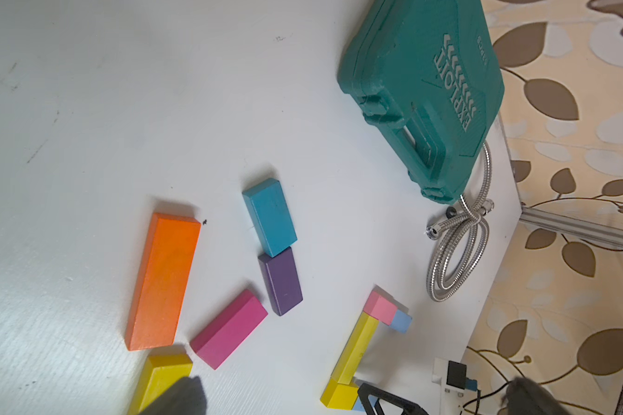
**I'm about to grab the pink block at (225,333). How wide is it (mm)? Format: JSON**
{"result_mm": 30}

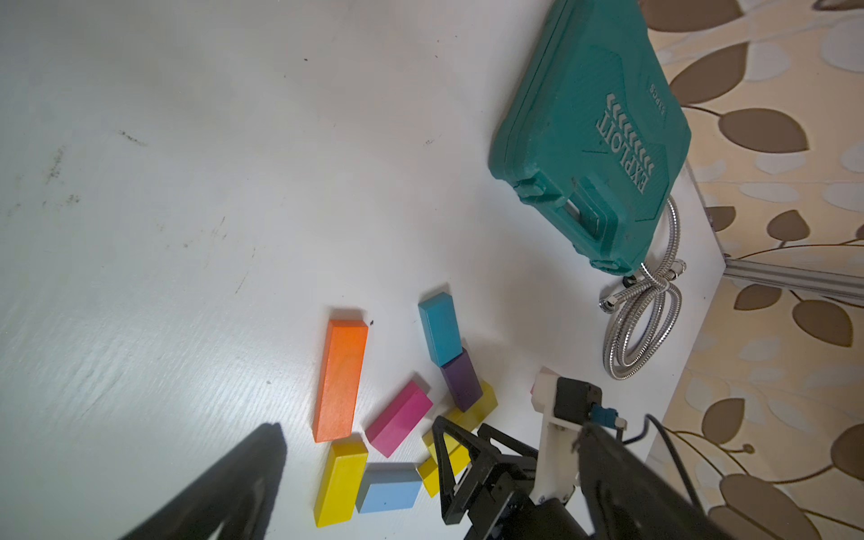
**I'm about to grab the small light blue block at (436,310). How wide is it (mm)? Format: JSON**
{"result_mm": 33}

